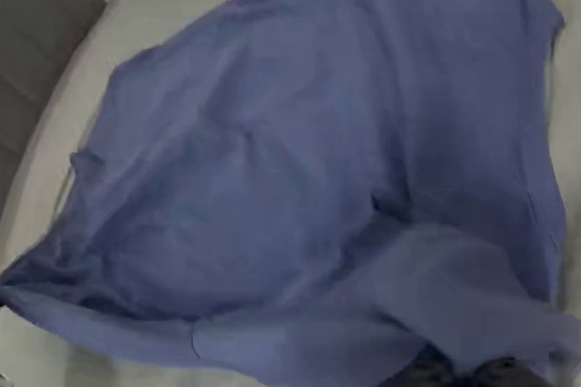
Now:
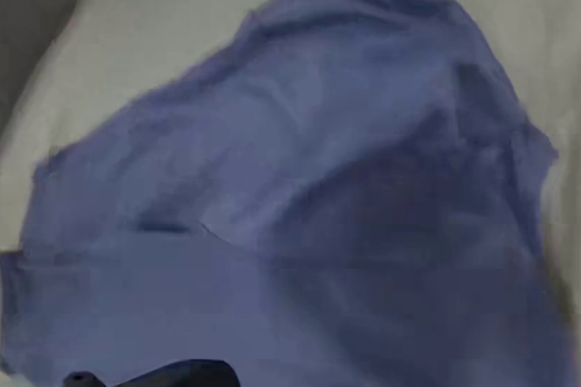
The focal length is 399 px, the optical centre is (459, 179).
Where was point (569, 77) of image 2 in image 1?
[572, 70]
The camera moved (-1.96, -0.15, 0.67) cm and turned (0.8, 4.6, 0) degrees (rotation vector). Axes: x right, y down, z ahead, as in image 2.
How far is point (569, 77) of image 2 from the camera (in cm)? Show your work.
Match in image 1: (572, 70)
Lens distortion: small
Without the rotation = (572, 70) rotated by (-0.8, -4.6, 0) degrees = (538, 78)
Disparity in x = 538 − 569 = -31 px
Pixels from centre = 538 − 459 = 79 px
Depth = (focal length × move right − pixels from centre × move ahead) / disparity = (399 × (-1.96) − 79 × 0.67) / (-31) = (-782.04 − 52.93) / (-31) = -834.97 / (-31) = 26.9 cm
